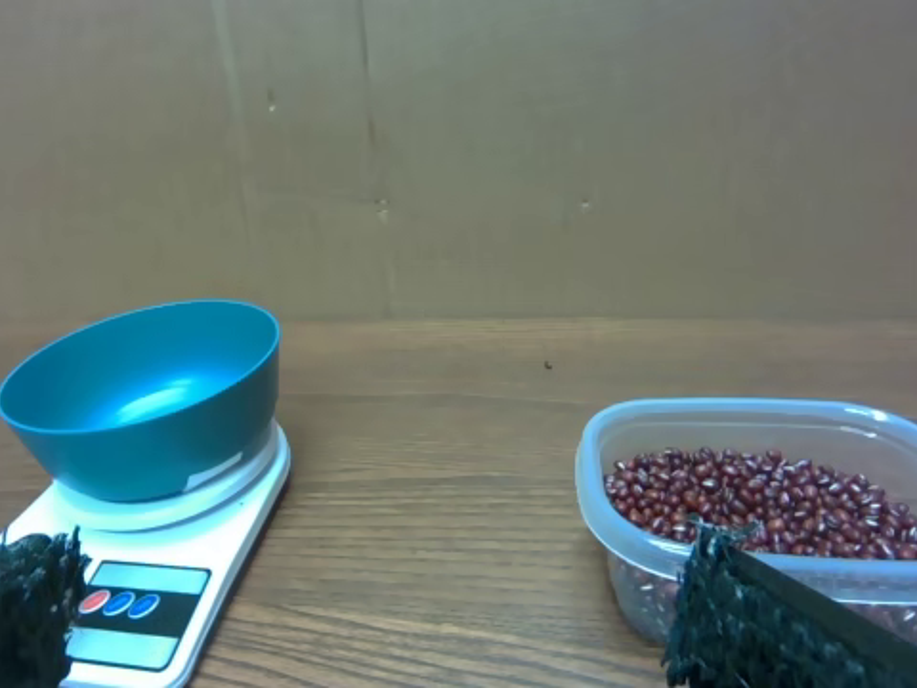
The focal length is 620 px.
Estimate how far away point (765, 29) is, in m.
0.48
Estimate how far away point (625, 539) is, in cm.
24.7
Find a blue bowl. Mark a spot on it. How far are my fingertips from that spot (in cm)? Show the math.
Where the fingertips would meet: pixel (383, 568), depth ≈ 9.5 cm
Blue bowl: pixel (136, 402), depth ≈ 44.1 cm
Forward = object depth - fingertip depth = 44.1 - 9.5 = 34.6 cm
Right of the fingertips ≈ -17.6 cm
Down from the fingertips ≈ 0.9 cm
Distance = sqrt(forward^2 + right^2 + down^2) = sqrt(34.6^2 + (-17.6)^2 + 0.9^2) = 38.8 cm
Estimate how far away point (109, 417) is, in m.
0.43
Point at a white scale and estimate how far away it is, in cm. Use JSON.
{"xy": [170, 545], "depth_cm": 34.1}
